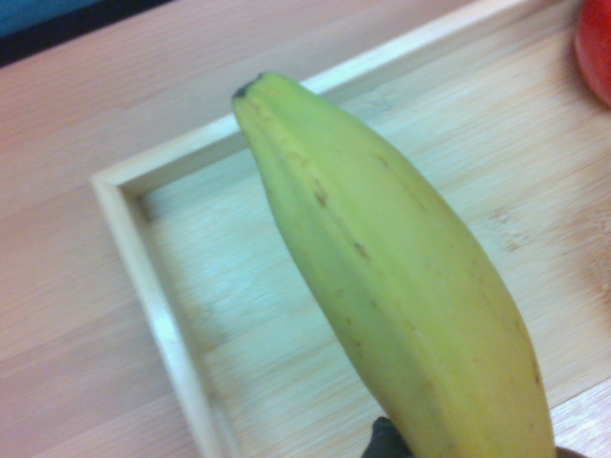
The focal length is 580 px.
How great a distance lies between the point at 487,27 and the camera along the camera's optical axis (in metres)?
0.256

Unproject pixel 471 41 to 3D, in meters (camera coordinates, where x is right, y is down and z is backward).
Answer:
(0.073, -0.081, -0.261)

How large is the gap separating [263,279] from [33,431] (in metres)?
0.115

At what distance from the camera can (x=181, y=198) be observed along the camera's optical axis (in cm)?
25.4

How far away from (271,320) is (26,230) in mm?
117

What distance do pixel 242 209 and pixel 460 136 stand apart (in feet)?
0.333

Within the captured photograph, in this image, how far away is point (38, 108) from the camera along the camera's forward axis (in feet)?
0.894

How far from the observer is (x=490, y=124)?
25.7 cm

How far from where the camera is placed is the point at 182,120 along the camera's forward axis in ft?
0.892

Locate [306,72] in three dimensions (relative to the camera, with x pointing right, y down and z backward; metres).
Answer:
(0.000, -0.071, -0.273)

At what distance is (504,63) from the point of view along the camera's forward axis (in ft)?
0.862

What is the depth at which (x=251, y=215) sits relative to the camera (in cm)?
25.4

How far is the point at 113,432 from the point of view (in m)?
0.246

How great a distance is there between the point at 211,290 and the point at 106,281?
0.048 meters
